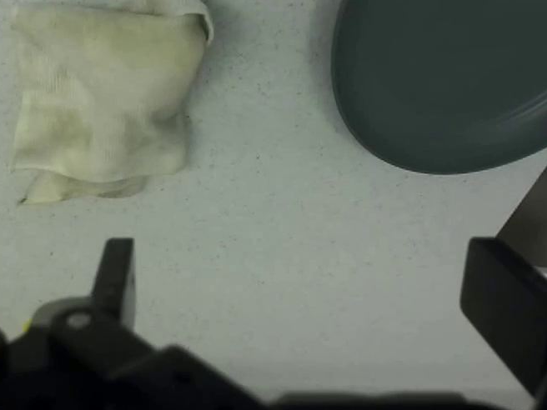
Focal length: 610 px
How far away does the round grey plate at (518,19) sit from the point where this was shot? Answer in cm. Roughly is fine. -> roughly 45 cm
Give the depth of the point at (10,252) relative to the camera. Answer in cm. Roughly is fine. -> roughly 50 cm
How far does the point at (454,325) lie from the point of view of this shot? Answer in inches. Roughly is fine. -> roughly 28 in
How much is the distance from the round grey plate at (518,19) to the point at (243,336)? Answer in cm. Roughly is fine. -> roughly 38 cm
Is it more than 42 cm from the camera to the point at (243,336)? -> yes
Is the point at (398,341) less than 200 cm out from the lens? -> yes
